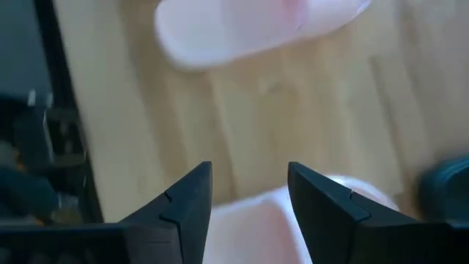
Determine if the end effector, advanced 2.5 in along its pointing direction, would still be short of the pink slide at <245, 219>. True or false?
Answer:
true
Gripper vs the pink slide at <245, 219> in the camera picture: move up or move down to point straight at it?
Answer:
down
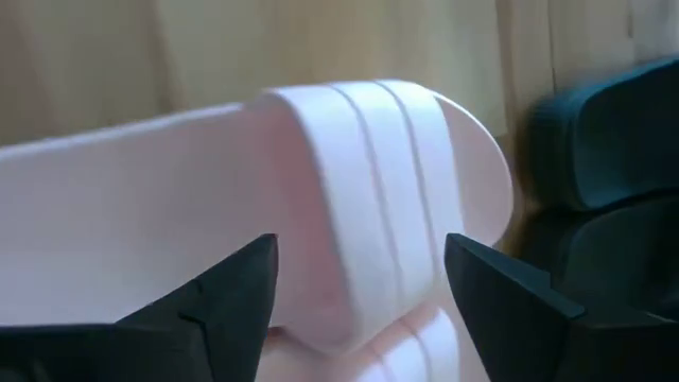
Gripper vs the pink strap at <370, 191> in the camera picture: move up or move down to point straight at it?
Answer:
up
